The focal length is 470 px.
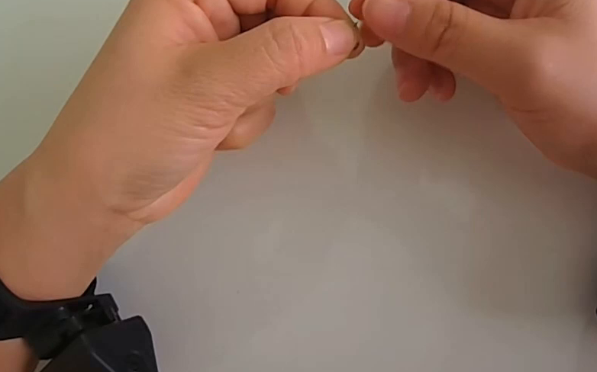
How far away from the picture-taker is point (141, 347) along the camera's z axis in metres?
0.17

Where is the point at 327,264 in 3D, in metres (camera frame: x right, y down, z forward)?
(0.012, 0.035, 0.204)

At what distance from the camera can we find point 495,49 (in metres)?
0.12

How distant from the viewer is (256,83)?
0.13m

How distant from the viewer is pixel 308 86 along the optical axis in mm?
204

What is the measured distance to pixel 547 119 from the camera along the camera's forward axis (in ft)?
0.41

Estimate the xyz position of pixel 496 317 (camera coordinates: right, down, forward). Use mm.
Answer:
(87, 64, 195)

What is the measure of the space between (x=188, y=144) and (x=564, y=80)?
11.1cm

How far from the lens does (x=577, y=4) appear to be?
118mm

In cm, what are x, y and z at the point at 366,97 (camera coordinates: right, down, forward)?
(3.0, -3.8, 20.1)

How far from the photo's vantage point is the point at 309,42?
13.1cm

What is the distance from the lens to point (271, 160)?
20.6 centimetres

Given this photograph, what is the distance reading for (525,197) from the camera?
0.19 metres
